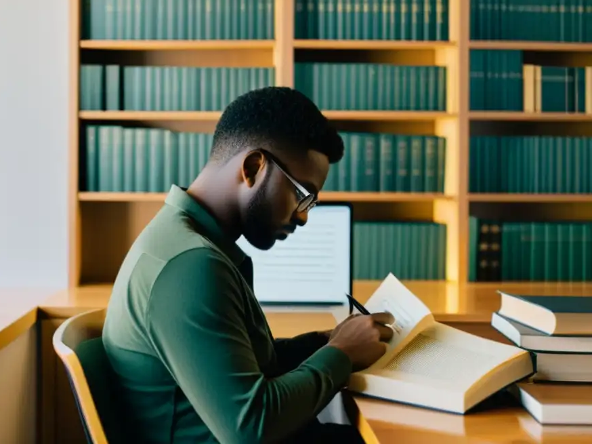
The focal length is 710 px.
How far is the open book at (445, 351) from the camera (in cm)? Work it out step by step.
Endpoints: (377, 287), (531, 375)
Real size ≈ 28.3 cm
Size in pixels = √((531 - 377)² + (375 - 287)²) = 177 px
Depth = focal length · real size / size in pixels = 710 · 28.3 / 177 = 113.5 cm
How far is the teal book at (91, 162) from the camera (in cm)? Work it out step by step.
Endpoints: (91, 125), (91, 191)
Real size ≈ 23.7 cm
Size in pixels = 191 - 125 = 66 px
Depth = focal length · real size / size in pixels = 710 · 23.7 / 66 = 255.0 cm
